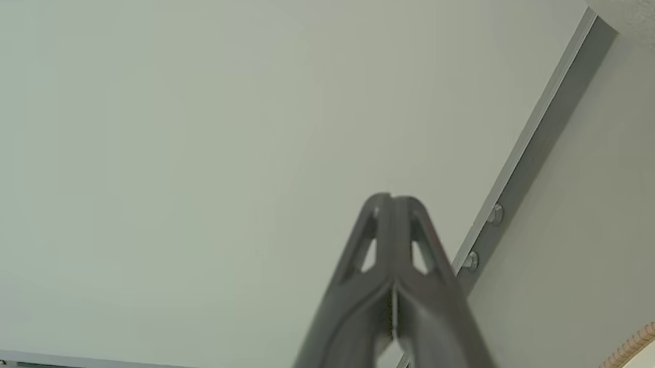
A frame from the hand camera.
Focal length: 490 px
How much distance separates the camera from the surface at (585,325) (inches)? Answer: Roughly 24.3in.
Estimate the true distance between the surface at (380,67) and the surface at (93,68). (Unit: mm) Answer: My estimate is 350mm.
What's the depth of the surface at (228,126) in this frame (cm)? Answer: Close to 66.3cm.
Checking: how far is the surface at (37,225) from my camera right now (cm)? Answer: It's about 71.0cm away.
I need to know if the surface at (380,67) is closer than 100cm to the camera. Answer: yep
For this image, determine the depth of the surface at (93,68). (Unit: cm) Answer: Maybe 60.7cm.
